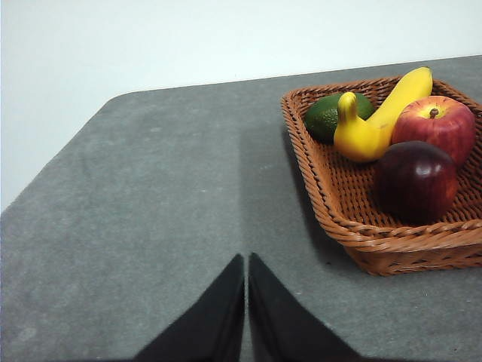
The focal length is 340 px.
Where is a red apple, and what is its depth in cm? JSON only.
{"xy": [416, 173], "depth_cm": 25.7}
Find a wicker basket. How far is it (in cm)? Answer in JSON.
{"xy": [387, 246], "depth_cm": 20.5}
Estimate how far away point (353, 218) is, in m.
0.300
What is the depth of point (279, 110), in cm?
55.6
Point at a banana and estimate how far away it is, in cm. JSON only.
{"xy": [362, 141], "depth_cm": 32.4}
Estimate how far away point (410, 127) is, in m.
0.312
